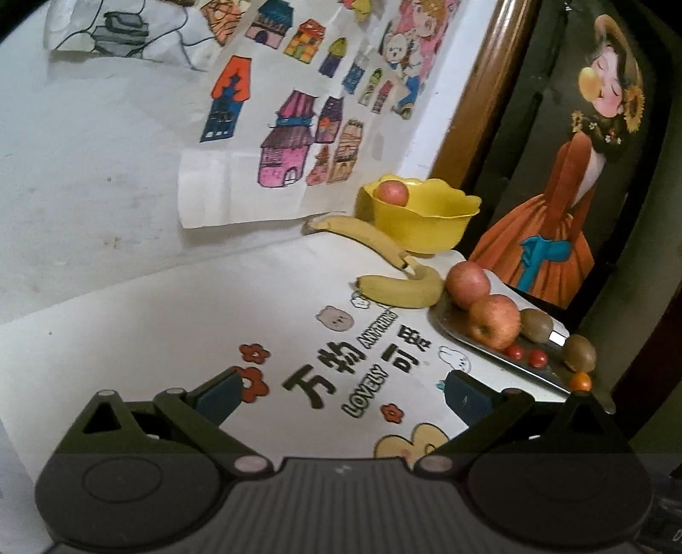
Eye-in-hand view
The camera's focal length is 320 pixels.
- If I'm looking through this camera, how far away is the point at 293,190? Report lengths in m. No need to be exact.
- 0.36 metres
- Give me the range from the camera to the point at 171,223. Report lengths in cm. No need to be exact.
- 24 centimetres
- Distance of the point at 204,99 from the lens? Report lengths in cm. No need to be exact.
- 19 centimetres
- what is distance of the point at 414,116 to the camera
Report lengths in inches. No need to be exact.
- 23 inches
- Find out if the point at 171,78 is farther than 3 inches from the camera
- yes
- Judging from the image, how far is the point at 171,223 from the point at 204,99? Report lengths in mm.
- 108 millimetres
